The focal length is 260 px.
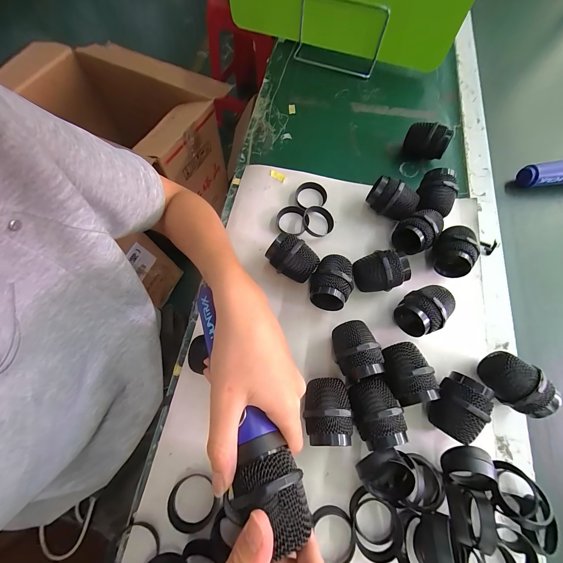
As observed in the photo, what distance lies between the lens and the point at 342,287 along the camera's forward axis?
286mm

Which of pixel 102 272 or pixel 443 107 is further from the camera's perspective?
pixel 443 107

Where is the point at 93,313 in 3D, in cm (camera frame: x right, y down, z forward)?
(-21.8, 3.7, 30.3)

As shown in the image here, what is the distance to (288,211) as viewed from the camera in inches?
14.57

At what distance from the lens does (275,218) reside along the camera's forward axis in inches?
14.43

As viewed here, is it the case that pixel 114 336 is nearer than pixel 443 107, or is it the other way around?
pixel 114 336

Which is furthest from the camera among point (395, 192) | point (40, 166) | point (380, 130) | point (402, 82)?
point (402, 82)

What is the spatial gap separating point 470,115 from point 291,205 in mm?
364

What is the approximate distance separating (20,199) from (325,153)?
15.34 inches

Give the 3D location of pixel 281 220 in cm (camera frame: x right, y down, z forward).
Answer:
(0.0, -8.7, 37.7)

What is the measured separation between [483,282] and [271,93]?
0.476 meters

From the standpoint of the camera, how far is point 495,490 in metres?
0.243

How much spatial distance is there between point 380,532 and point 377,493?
0.036 meters

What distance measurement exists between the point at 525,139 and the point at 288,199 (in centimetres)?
148.0

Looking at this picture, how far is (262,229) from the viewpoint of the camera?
1.202ft

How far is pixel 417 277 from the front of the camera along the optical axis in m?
0.338

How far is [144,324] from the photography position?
323 millimetres

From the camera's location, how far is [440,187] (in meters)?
0.340

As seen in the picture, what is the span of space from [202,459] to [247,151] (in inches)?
16.41

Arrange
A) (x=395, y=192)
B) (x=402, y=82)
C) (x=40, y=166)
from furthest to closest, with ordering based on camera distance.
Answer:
1. (x=402, y=82)
2. (x=395, y=192)
3. (x=40, y=166)

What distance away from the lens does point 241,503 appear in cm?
16.3

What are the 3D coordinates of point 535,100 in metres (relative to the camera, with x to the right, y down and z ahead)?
(1.030, -0.733, 1.061)

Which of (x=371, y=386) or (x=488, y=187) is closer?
(x=371, y=386)
